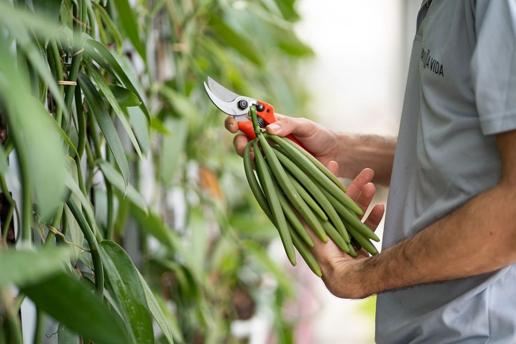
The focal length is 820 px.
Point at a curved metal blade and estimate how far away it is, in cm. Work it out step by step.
Position in the image: (228, 100)
Edge pixels: (203, 83), (247, 113)
Span in the image = √((247 − 203)² + (113 − 83)²) = 53 px
Actual span ≈ 7.2 cm
Depth = focal length × actual span / span in the image = 820 × 7.2 / 53 = 111.4 cm
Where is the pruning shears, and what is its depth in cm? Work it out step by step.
Position in the image: (241, 108)
Edge pixels: (204, 85), (301, 144)
Span in the image = √((301 − 204)² + (144 − 85)²) = 114 px
Actual span ≈ 15.7 cm
Depth = focal length × actual span / span in the image = 820 × 15.7 / 114 = 112.9 cm
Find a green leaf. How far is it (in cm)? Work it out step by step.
Position in the image: (105, 124)
Edge pixels: (80, 71), (128, 183)
Span in the image = √((128 − 80)² + (183 − 71)²) = 122 px
Actual span ≈ 14.5 cm
Depth = focal length × actual span / span in the image = 820 × 14.5 / 122 = 97.5 cm
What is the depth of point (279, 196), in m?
1.082
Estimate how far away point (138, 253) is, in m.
1.546
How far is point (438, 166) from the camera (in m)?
1.006
